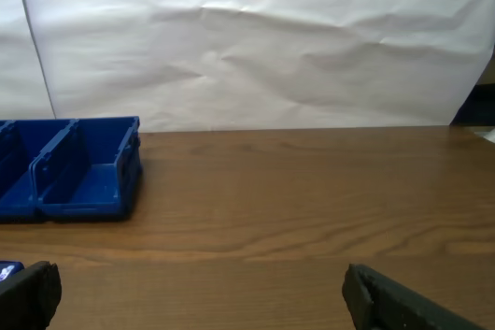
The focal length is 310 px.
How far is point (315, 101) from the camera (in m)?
0.581
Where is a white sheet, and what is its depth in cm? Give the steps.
Pixel: (205, 64)
Edge pixels: (44, 65), (484, 65)
Apparent size = 484 − 44 = 440 px
Physical size ≈ 79.9 cm
Depth = focal length × physical size / apparent size = 310 × 79.9 / 440 = 56.3 cm
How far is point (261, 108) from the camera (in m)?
0.586
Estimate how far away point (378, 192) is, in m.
0.427
